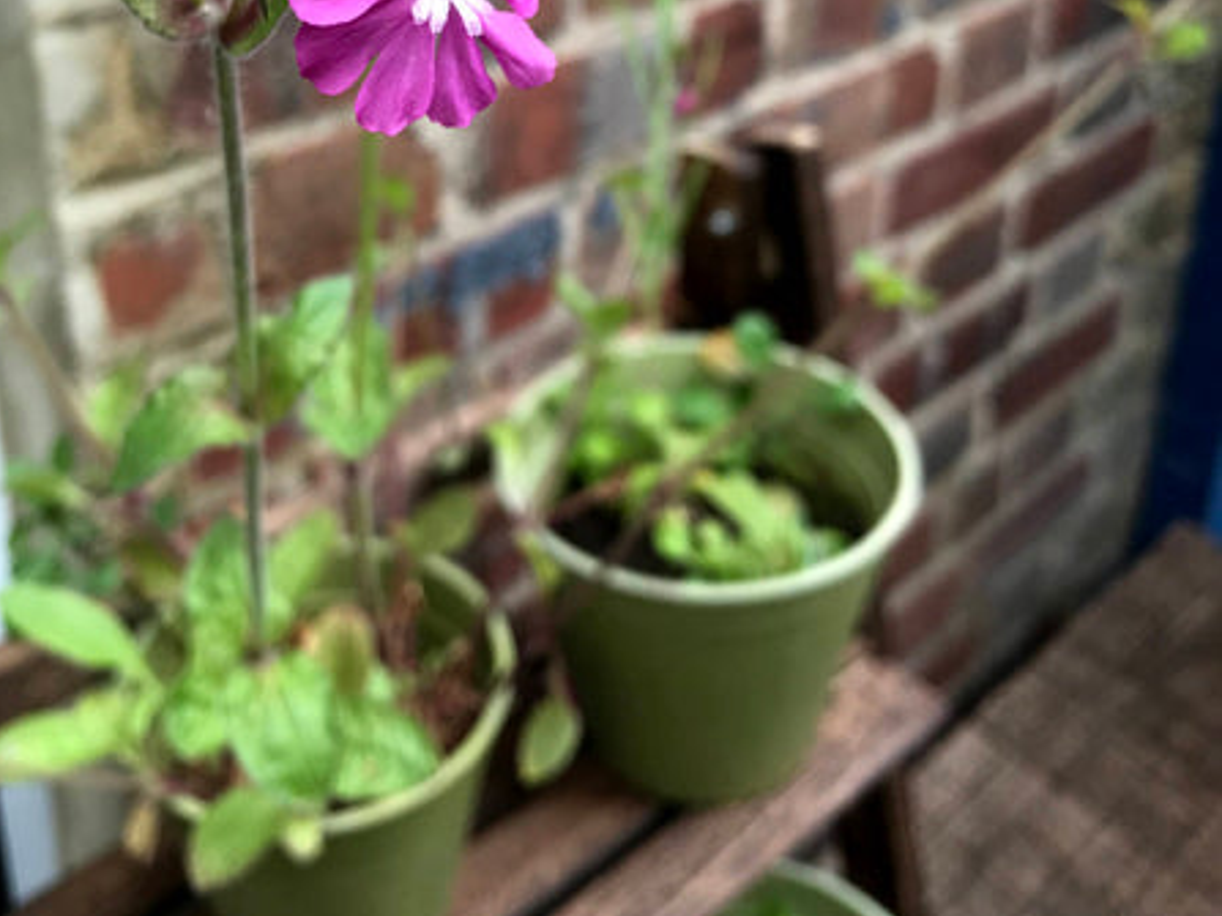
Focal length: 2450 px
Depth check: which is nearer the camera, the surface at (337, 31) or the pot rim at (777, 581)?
the surface at (337, 31)
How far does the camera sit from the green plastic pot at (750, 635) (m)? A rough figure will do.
0.82 metres
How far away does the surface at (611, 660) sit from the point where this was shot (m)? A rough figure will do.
0.85 metres
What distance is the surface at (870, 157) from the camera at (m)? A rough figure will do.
1.08 metres
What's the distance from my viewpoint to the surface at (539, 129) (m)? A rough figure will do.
0.92 metres
